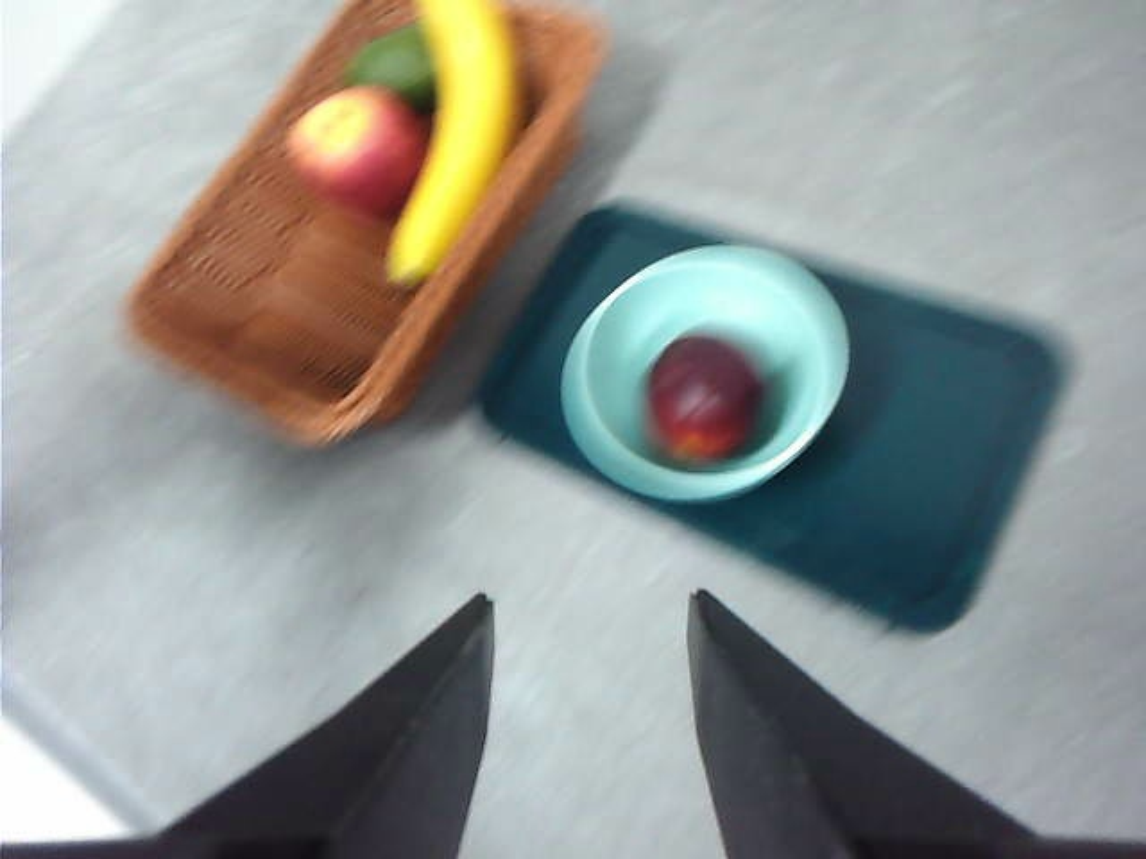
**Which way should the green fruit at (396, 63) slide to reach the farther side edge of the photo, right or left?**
right

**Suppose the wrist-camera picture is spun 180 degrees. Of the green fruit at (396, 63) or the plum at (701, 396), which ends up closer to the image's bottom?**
the green fruit

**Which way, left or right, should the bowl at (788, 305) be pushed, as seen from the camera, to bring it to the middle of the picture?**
left

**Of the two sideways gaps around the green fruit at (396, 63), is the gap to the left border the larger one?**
no

